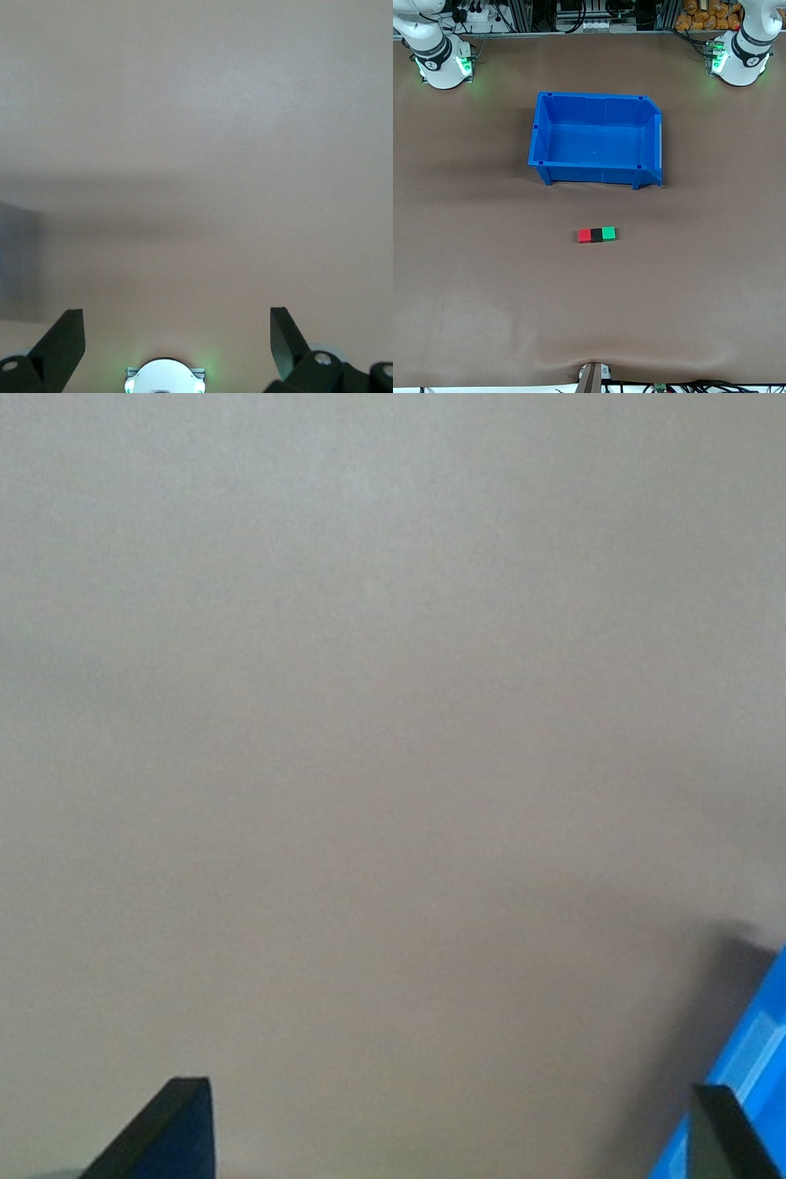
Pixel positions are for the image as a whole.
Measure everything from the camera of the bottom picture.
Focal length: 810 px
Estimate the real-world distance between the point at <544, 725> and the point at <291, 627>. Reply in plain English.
It comes to 18.9 centimetres.

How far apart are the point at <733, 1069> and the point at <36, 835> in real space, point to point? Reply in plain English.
The distance is about 54.5 centimetres.

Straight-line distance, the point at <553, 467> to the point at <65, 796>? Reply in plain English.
It comes to 42.4 centimetres.

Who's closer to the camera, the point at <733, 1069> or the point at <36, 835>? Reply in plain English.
Looks like the point at <733, 1069>.

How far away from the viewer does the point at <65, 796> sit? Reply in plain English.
I'd say 64.1 centimetres.

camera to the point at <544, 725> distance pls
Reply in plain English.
Depth: 55.7 centimetres.

